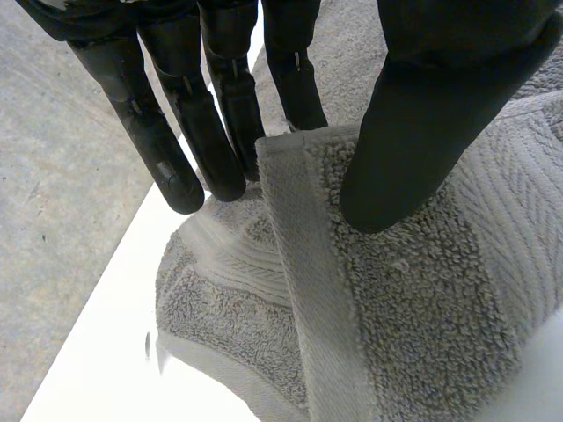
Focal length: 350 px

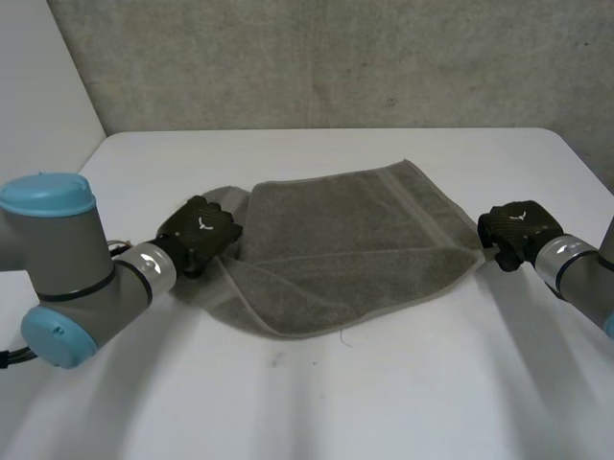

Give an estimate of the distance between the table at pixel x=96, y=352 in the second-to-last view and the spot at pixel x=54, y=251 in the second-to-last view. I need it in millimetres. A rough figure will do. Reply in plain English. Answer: distance from the table at pixel x=96, y=352 in the second-to-last view to the spot at pixel x=54, y=251 in the second-to-last view is roughly 184 mm
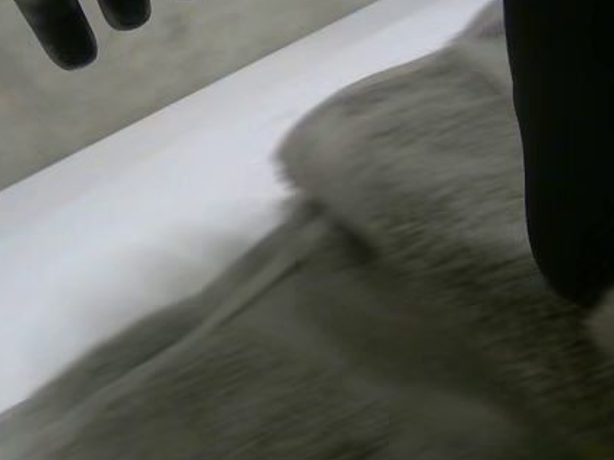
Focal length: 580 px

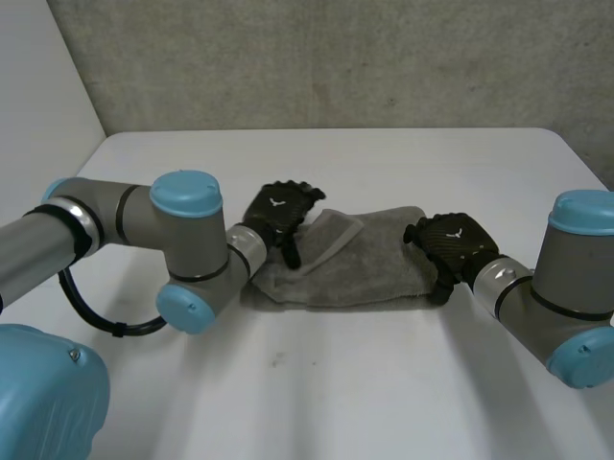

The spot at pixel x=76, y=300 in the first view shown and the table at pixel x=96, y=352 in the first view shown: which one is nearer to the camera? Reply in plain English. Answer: Of the spot at pixel x=76, y=300 in the first view shown and the table at pixel x=96, y=352 in the first view shown, the shallower in depth is the table at pixel x=96, y=352 in the first view shown.
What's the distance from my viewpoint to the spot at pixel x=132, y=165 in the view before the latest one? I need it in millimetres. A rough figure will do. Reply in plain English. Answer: Seen from the camera, the spot at pixel x=132, y=165 in the view before the latest one lies at a depth of 465 mm.
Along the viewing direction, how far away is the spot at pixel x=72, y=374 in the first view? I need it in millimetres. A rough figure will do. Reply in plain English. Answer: The z-distance from the camera to the spot at pixel x=72, y=374 in the first view is 444 mm.
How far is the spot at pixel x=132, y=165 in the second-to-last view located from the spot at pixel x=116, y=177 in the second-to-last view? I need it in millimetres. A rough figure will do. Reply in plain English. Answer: Taking depth into account, the spot at pixel x=132, y=165 in the second-to-last view and the spot at pixel x=116, y=177 in the second-to-last view are 19 mm apart.
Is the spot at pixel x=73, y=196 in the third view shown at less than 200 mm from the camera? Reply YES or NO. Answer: NO.
